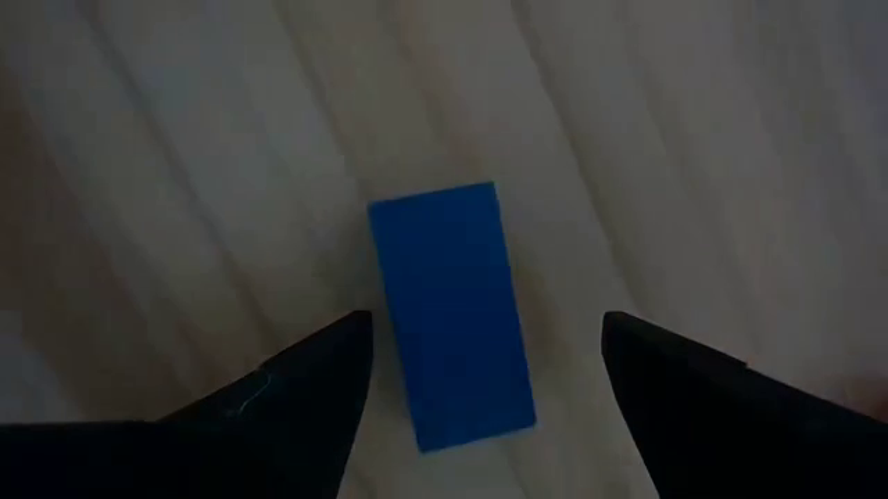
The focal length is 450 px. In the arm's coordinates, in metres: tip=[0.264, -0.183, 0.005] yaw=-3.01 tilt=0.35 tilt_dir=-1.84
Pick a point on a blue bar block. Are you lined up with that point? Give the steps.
Blue bar block: at (451, 318)
Where the gripper would land: (492, 328)
Gap right in the image: about -0.011 m
Gap up in the image: about 0.003 m
Image right, in the arm's axes = (cos(yaw), sin(yaw)) = (cos(-3.01), sin(-3.01)) = (-0.991, -0.131)
Image up, in the arm's axes = (-sin(yaw), cos(yaw)) = (0.131, -0.991)
Move = gap right * image right + gap up * image up = -0.011 * (-0.991, -0.131) + 0.003 * (0.131, -0.991) = (0.011, -0.002) m
Goal = tip + move = (0.264, -0.183) + (0.011, -0.002) = (0.275, -0.185) m
Length of the move = sqrt(0.011^2 + (-0.002)^2) = 0.011 m
Lined up (within 0.02 m)? 0.011 < 0.02, so yes
